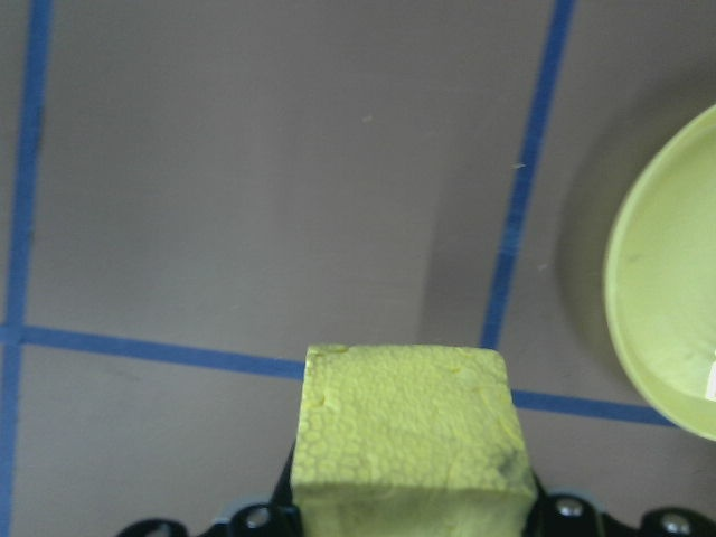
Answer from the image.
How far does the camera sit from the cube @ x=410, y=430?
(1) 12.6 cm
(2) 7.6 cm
(1) 12.6 cm
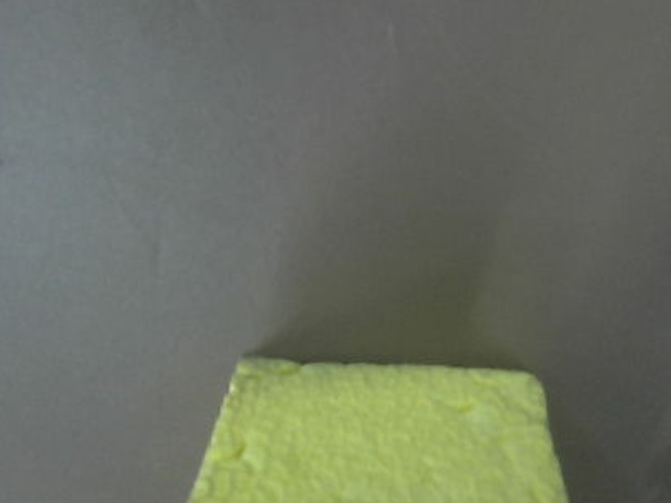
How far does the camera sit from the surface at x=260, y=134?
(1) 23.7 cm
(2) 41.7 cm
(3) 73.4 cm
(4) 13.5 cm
(4) 13.5 cm
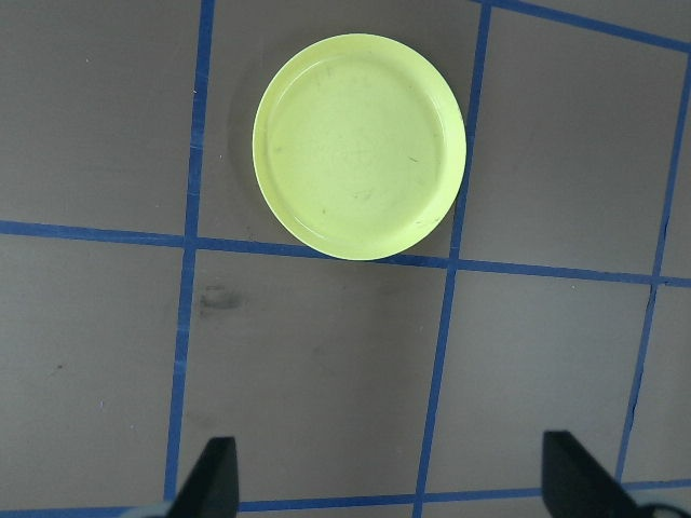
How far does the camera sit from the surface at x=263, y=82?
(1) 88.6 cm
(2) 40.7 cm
(2) 40.7 cm
